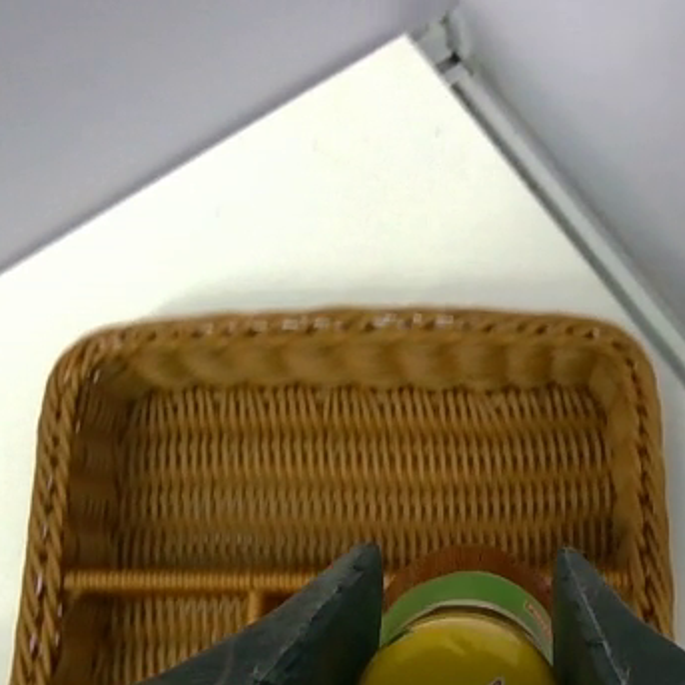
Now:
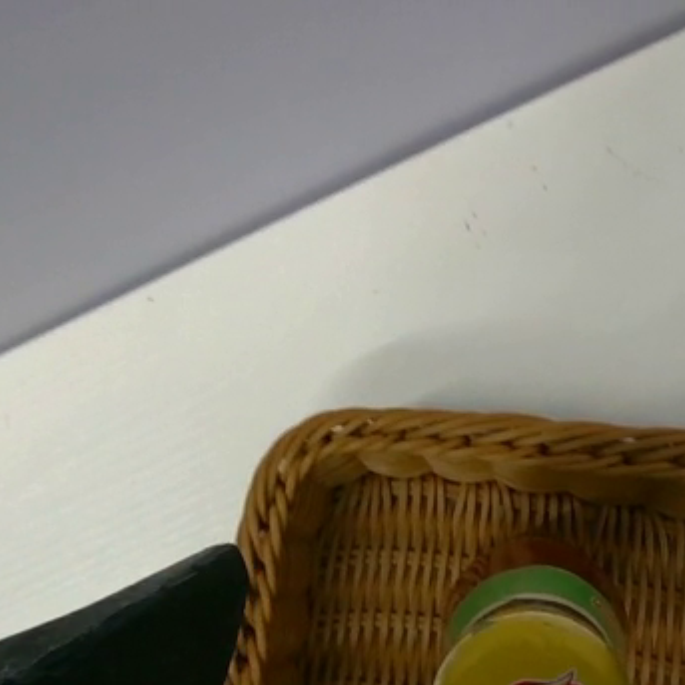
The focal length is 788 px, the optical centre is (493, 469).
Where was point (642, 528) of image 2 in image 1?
[358, 403]
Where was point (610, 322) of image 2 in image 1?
[325, 264]
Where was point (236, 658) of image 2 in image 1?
[44, 505]
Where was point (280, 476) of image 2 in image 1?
[67, 376]
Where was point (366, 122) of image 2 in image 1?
[123, 145]
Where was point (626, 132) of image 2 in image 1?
[325, 134]
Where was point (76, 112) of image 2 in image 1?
out of view
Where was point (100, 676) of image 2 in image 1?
on the gripper
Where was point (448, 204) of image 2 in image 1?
[200, 200]
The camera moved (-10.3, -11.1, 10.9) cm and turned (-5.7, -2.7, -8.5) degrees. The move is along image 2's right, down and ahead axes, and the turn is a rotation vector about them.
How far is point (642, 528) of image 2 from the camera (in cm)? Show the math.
Match in image 1: (358, 403)
Lens distortion: small
Without the rotation = (358, 403) rotated by (5.7, 2.7, 8.5) degrees = (411, 307)
Disparity in x = 411 − 642 = -231 px
Pixels from centre = 411 − 493 = -82 px
Depth = (focal length × move right − pixels from centre × move ahead) / disparity = (788 × (-10.3) − (-82) × 10.9) / (-231) = (-8116.4 − (-893.8)) / (-231) = -7222.6 / (-231) = 31.3 cm
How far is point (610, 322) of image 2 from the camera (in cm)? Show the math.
Match in image 1: (325, 264)
Lens distortion: small
Without the rotation = (325, 264) rotated by (5.7, 2.7, 8.5) degrees = (397, 159)
Disparity in x = 397 − 610 = -213 px
Pixels from centre = 397 − 493 = -96 px
Depth = (focal length × move right − pixels from centre × move ahead) / disparity = (788 × (-10.3) − (-96) × 10.9) / (-213) = (-8116.4 − (-1046.4)) / (-213) = -7070 / (-213) = 33.2 cm
